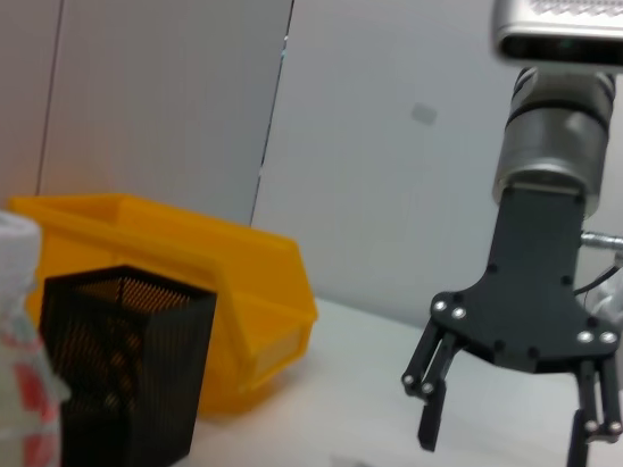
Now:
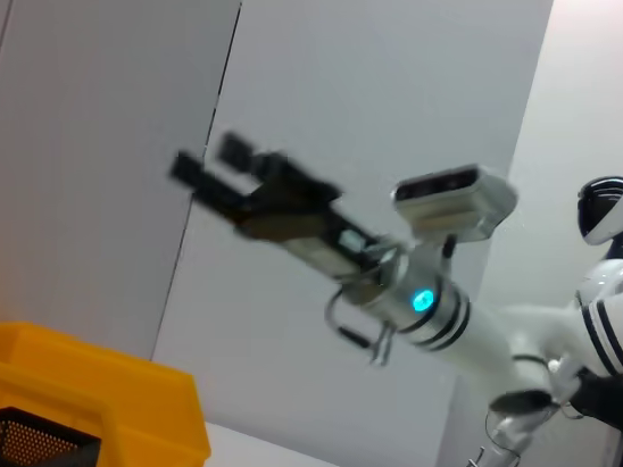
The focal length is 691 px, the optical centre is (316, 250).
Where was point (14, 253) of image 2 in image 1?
[111, 120]
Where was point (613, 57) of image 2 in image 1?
out of view
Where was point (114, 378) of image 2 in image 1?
[218, 244]
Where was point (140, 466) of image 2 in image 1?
[250, 328]
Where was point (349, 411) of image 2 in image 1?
[450, 282]
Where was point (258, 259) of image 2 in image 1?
[352, 128]
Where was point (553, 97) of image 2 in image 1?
out of view
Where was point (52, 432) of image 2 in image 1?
[168, 286]
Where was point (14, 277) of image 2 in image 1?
[113, 145]
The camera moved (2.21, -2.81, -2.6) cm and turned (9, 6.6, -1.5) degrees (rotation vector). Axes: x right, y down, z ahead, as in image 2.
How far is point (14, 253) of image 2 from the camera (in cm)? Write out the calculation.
In image 1: (111, 120)
Lens distortion: small
With the camera's turn undone = (111, 120) rotated by (-9, -6.6, 1.5) degrees = (28, 221)
Disparity in y = 221 − 253 = -32 px
Pixels from centre = 221 − 250 = -29 px
Depth = (focal length × move down − pixels from centre × move ahead) / disparity = (691 × (-2.81) − (-29) × (-2.6)) / (-32) = (-1941.71 − 75.4) / (-32) = -2017.11 / (-32) = 63.0 cm
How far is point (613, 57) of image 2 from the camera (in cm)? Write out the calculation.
In image 1: out of view, so can't triangulate
Depth ≈ 241.5 cm
